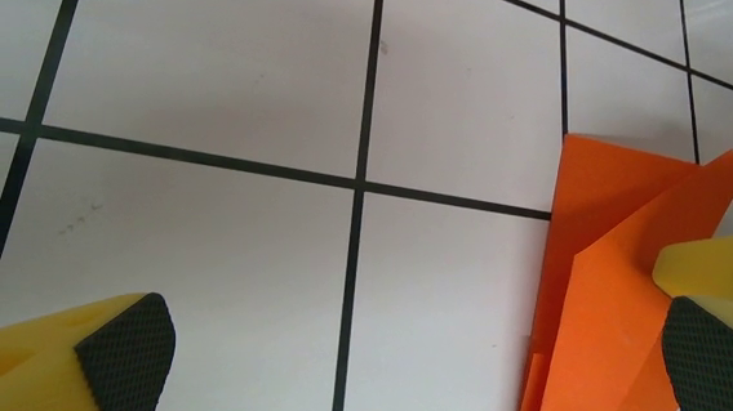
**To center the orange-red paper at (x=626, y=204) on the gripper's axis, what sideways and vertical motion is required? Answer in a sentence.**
The gripper should go 10.1 cm to the right and 6.7 cm down.

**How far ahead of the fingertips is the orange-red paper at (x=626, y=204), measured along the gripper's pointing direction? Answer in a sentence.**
The gripper's remaining advance to be level with the orange-red paper is 13.5 cm.

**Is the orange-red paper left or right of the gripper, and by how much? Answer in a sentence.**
Centering the tool tip on the orange-red paper calls for a sideways translation of 10.1 cm to the right.

